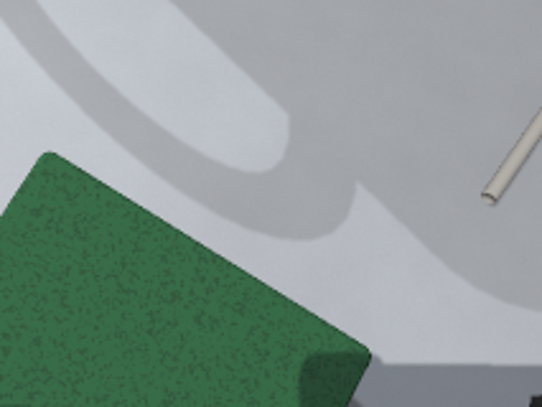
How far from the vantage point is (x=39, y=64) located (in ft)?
0.688

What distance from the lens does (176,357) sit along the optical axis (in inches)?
6.54

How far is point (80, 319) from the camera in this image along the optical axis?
6.36 inches

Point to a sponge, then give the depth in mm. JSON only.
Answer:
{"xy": [136, 352], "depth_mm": 164}

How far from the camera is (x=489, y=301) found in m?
0.234
